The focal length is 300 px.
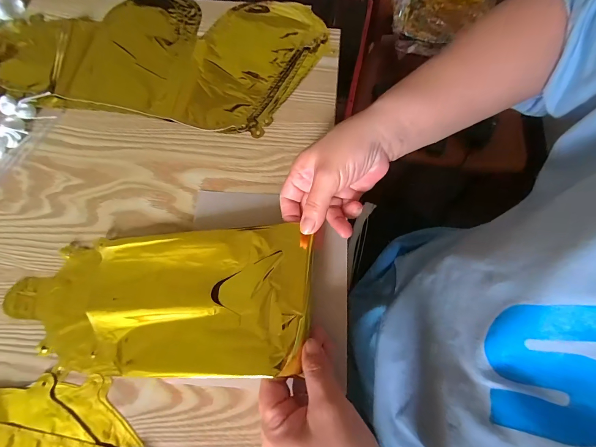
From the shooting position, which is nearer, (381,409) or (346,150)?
(346,150)

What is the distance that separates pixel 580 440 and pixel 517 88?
10.44 inches

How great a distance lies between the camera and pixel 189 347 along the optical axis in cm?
26.1

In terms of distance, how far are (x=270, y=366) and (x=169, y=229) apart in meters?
0.18

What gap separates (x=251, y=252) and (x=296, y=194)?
0.234ft

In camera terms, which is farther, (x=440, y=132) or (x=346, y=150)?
(x=440, y=132)

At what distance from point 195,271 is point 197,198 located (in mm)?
87

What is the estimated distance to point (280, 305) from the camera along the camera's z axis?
0.848 feet

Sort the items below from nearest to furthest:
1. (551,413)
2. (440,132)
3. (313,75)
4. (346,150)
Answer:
(551,413) → (346,150) → (440,132) → (313,75)

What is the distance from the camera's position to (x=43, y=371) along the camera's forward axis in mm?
277

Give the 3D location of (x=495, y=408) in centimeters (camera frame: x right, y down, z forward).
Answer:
(12.2, 11.4, 18.6)

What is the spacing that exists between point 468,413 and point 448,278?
0.377 feet

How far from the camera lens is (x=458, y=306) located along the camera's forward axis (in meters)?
0.26

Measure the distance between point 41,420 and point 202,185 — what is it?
0.26 m

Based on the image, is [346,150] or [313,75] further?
[313,75]

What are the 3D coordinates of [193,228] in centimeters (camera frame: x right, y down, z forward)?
(-11.2, 0.6, 32.5)

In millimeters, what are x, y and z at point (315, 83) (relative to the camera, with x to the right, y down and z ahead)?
(22, -177, 389)

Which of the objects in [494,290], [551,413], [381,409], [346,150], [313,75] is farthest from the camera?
[313,75]

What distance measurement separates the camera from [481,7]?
0.79 m

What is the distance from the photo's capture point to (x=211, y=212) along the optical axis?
1.084ft

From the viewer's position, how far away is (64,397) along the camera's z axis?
27.1 centimetres

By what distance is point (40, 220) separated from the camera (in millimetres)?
328

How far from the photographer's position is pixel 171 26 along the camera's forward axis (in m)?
0.43
